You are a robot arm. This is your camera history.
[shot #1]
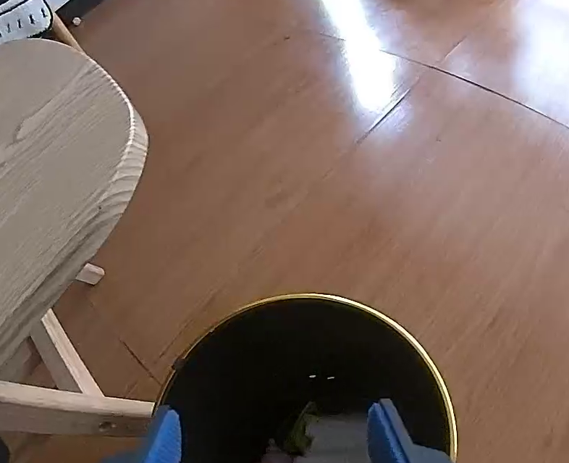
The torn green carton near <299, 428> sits 0.467 meters from the camera.
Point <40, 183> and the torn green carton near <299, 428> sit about 0.380 meters from each other.
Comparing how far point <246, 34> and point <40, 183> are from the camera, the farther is point <246, 34>.
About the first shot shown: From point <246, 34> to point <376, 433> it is 1.179 meters.
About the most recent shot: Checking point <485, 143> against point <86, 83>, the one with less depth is point <86, 83>.
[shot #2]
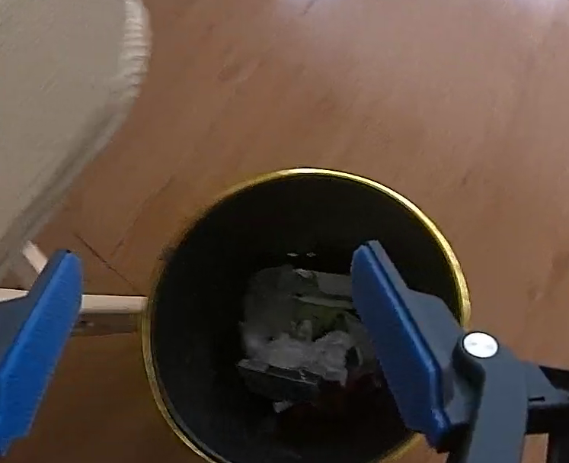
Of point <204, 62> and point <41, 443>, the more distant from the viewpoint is point <204, 62>.
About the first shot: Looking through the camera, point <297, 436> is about 0.465 meters away.
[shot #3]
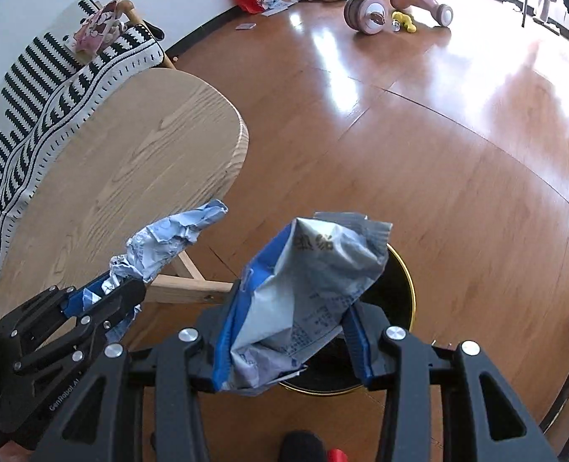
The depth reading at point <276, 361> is 0.092 meters.
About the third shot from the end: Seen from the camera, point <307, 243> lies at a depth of 0.691 meters.
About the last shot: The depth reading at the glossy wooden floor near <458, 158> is 0.594 meters.
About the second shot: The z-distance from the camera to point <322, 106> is 0.666 meters.
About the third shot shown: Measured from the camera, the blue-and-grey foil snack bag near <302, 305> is 0.092 meters away.
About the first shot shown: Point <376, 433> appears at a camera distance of 0.099 meters.
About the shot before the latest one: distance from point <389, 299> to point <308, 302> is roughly 0.418 meters
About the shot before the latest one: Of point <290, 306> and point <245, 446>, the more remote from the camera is point <290, 306>.
